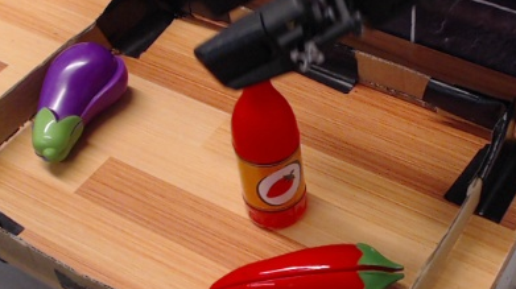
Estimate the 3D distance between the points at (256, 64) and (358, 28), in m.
0.05
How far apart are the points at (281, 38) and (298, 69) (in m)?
0.02
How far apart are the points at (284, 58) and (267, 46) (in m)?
0.01
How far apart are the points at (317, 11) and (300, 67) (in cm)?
2.6
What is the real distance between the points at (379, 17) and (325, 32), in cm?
4.8
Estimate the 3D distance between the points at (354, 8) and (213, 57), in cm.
6.1
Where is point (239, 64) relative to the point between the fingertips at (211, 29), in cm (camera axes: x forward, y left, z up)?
-2.3, -1.6, -1.7
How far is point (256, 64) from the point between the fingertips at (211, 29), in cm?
3.5
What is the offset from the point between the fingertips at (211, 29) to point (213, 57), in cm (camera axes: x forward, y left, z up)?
-3.3, -0.6, -1.6
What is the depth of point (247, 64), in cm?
33.6
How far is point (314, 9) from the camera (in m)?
0.32
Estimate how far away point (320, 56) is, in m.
0.32
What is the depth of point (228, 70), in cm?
33.7
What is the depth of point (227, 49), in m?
0.32
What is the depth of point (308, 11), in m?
0.32
